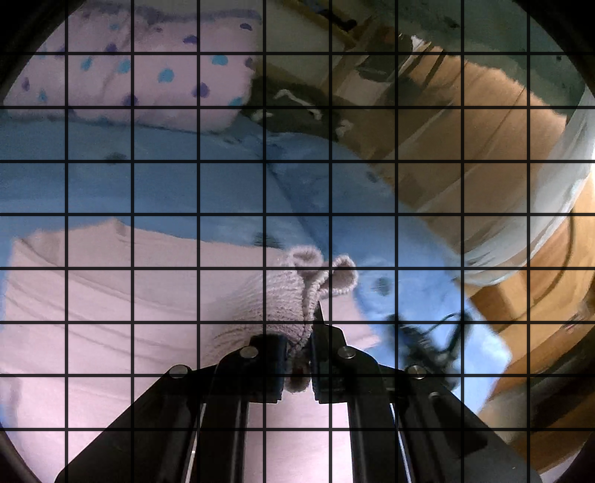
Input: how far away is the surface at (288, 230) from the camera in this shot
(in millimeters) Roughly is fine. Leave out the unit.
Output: 457
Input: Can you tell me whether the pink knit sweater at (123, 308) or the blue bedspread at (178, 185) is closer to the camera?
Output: pink knit sweater
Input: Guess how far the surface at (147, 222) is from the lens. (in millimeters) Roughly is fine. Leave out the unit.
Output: 296
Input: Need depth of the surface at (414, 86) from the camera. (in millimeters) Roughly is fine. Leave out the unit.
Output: 640
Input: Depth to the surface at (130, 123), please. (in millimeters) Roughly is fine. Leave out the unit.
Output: 397
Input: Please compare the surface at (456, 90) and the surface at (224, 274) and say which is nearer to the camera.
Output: surface at (224, 274)
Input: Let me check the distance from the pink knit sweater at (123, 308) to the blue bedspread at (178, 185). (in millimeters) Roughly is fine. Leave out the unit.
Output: 266
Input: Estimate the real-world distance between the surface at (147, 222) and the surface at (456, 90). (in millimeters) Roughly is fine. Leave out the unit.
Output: 978
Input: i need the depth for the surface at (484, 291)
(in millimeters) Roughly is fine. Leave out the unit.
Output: 518
